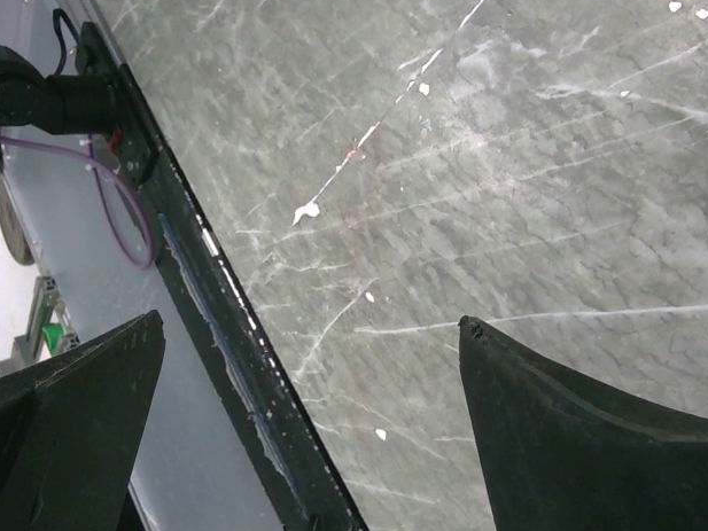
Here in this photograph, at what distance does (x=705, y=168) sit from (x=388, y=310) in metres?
0.194

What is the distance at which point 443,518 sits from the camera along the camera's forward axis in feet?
1.154

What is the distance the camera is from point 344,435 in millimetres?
404

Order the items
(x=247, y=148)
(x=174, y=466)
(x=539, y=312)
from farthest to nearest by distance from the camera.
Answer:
(x=174, y=466), (x=247, y=148), (x=539, y=312)

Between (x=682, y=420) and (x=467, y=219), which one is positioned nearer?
(x=682, y=420)

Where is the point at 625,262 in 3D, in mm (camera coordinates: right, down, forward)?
(127, -2, 239)

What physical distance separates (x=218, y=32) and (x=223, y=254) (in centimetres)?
19.5

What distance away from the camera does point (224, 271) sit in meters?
0.475

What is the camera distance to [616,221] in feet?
0.782

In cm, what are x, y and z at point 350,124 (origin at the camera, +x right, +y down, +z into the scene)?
(-0.3, -9.4, 33.3)

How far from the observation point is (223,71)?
414mm

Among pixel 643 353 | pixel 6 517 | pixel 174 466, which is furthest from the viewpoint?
pixel 174 466

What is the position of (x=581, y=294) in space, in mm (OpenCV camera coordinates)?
(114, 14, 256)

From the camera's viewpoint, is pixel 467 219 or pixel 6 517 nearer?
pixel 6 517

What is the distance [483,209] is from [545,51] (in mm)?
84

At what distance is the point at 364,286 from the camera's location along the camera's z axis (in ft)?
1.168

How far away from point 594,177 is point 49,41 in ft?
2.358

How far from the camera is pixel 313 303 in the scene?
1.303ft

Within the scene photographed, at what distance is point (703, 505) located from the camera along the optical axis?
56mm

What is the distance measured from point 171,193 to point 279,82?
0.206m

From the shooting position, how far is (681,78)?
211 mm

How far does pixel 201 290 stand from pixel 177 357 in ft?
0.392
